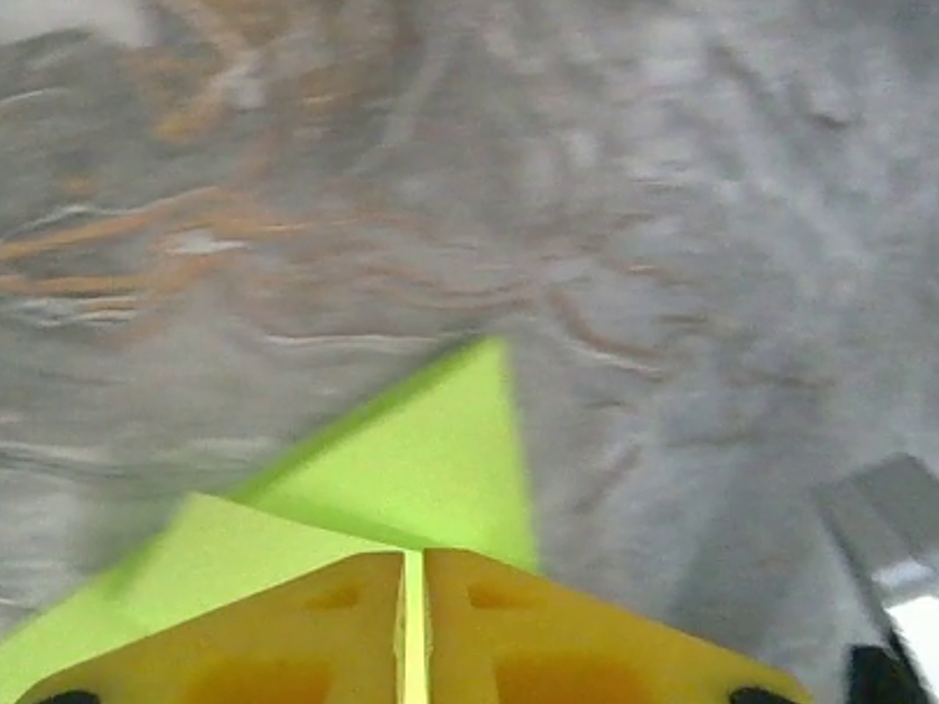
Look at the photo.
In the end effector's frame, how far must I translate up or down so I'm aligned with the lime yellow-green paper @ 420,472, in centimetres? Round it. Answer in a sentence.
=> For the arm to point straight at the lime yellow-green paper @ 420,472, its up/down shift in the gripper frame is 3 cm down.
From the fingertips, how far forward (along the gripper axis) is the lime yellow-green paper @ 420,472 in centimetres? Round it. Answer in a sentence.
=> Along where the gripper points, the separation between its tips and the lime yellow-green paper @ 420,472 is 6 cm.
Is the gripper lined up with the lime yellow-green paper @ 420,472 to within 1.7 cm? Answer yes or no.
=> No
